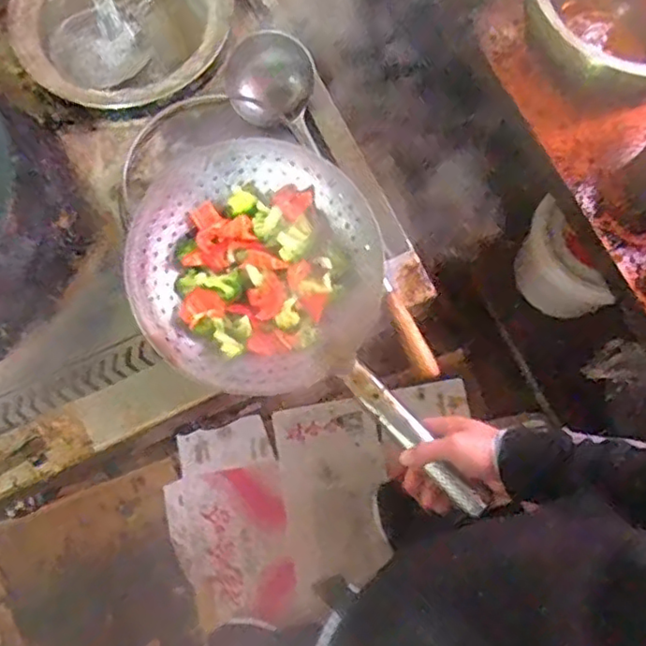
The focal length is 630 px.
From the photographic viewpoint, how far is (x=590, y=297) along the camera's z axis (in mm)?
1110

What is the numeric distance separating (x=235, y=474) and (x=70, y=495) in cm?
37.7

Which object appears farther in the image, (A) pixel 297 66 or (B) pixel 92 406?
(A) pixel 297 66

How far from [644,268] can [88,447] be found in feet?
2.445

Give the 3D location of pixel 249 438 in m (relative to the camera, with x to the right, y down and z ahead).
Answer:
(-0.174, 0.274, 1.488)

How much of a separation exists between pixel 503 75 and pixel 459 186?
1.268ft

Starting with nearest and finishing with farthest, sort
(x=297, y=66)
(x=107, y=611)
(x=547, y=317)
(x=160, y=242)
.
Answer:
(x=160, y=242) → (x=297, y=66) → (x=547, y=317) → (x=107, y=611)

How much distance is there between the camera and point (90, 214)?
33.25 inches

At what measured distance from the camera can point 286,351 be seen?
0.749 metres

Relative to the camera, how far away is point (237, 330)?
740 mm

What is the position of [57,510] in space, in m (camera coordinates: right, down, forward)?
(-0.614, 0.434, 1.454)

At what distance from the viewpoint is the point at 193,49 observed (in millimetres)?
880

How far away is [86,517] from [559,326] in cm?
112.9

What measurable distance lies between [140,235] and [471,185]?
729 millimetres

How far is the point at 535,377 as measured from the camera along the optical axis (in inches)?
52.87

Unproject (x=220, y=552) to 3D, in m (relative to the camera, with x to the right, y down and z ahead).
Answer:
(-0.236, 0.530, 1.451)

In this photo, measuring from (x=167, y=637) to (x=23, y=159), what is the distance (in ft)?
3.573

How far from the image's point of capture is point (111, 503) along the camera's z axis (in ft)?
4.779

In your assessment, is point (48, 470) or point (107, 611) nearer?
point (48, 470)

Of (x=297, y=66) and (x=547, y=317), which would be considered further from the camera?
(x=547, y=317)

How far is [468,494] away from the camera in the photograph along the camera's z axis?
2.188 ft

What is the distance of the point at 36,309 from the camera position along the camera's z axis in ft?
2.666

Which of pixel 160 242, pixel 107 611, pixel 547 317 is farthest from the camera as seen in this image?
pixel 107 611
